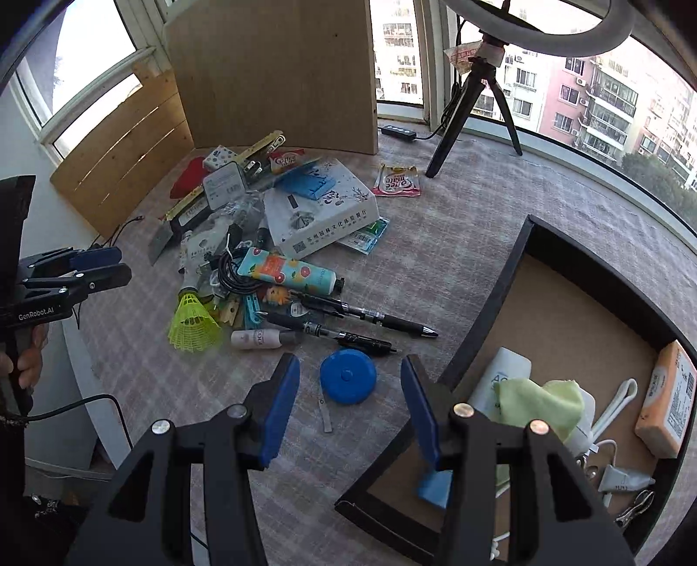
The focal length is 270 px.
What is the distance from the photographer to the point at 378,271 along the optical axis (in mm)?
283

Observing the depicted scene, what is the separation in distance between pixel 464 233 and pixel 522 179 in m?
0.164

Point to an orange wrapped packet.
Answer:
(666, 405)

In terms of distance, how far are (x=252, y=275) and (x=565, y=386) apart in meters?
0.299

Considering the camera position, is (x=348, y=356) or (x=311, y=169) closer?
(x=348, y=356)

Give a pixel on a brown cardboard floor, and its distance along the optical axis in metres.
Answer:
[541, 301], 0.227 metres

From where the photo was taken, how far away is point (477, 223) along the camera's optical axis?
0.290 meters

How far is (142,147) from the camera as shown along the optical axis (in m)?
0.471

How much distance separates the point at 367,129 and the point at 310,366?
344 mm

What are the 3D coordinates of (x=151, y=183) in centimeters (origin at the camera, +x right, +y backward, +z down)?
(-52.8, -53.2, -28.7)

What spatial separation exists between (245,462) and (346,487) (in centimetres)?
17.6

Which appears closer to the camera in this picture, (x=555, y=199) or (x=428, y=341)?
(x=428, y=341)

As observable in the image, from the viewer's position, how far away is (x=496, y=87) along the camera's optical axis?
0.236m

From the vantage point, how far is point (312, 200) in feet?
0.960

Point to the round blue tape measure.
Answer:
(347,376)

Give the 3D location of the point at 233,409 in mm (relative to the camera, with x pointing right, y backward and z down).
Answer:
(-37, -74, 38)

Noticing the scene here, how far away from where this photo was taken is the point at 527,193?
301 millimetres

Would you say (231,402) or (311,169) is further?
(311,169)

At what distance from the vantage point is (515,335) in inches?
8.62

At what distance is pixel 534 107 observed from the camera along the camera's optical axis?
0.295 metres

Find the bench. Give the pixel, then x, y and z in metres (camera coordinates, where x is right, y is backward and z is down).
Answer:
(458, 227), at (0.128, -0.293, -0.074)

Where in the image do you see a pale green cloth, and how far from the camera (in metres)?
(540, 402), 0.138 metres
